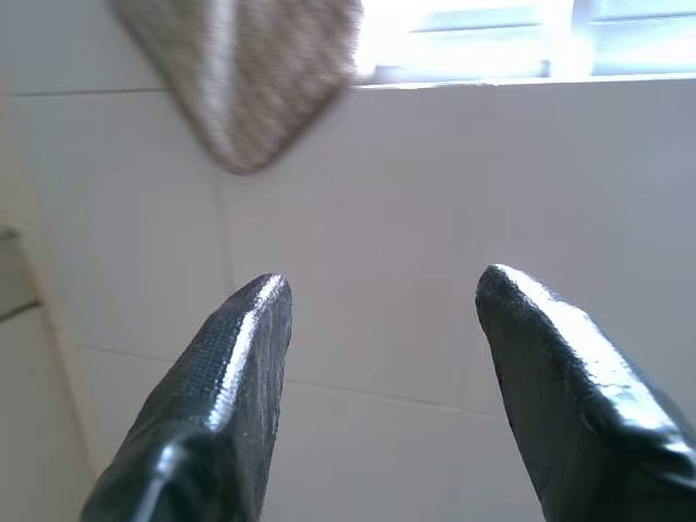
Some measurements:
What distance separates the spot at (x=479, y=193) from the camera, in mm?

The camera is 299 mm from the spot at (x=479, y=193).

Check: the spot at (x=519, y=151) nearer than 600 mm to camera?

Yes

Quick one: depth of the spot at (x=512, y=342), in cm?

It's 8.3 cm away.

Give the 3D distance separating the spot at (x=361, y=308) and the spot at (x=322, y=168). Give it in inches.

approx 4.4 in

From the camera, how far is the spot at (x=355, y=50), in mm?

Close to 281 mm.

